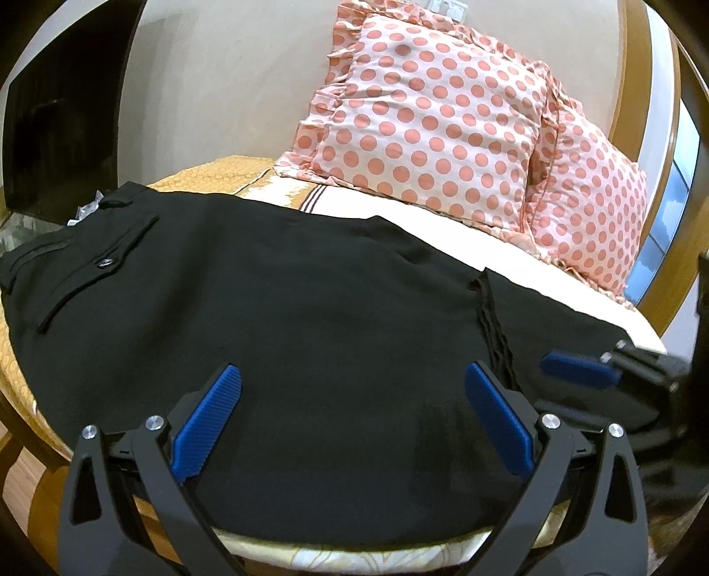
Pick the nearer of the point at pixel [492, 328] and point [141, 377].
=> Point [141, 377]
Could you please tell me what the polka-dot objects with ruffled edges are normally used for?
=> They are pillows or cushions, normally used for resting the head or leaning against comfortably.
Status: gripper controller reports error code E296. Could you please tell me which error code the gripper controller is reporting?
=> The gripper controller is reporting error code E296.
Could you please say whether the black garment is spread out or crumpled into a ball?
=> The black garment is spread out, with some of its fabric folded over on the right.
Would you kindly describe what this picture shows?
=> A black garment is spread out in front of two ruffled cushions, with dark gripper fingers bearing blue pads in the foreground and a dark screen-like panel at the left.
